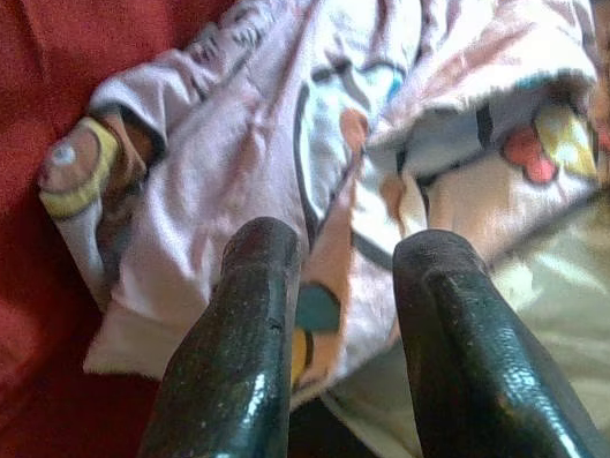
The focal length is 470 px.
more distant: the surface at 277,29 or the surface at 558,34 = surface at 277,29
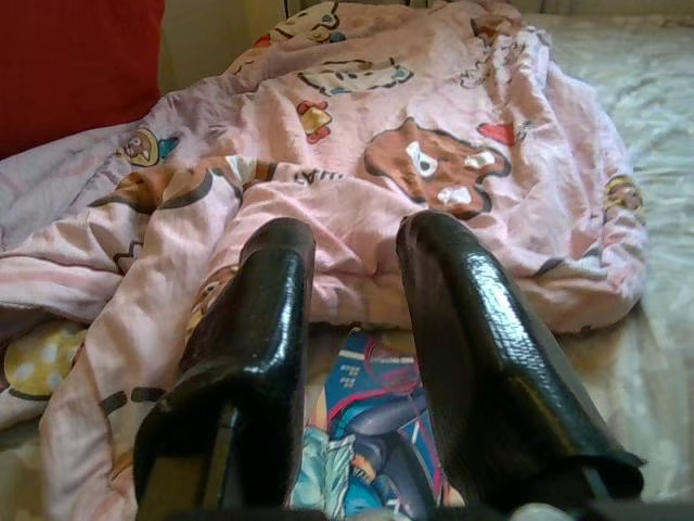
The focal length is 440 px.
more distant: the surface at 568,490 or the surface at 622,296 = surface at 622,296
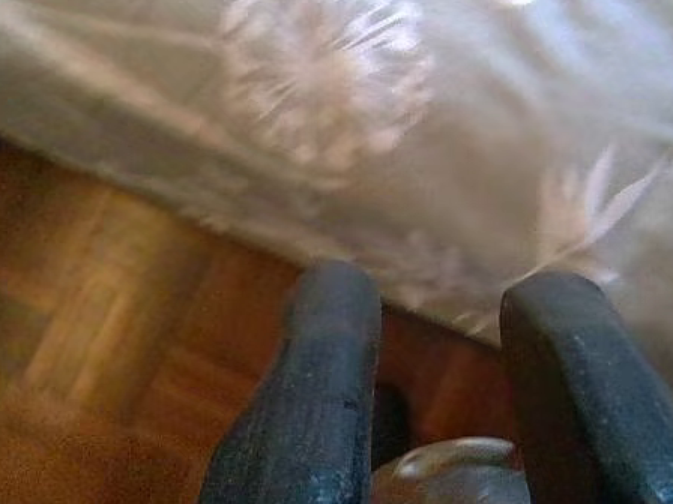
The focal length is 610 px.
more distant: the surface at 60,326 or the surface at 583,209 = surface at 60,326
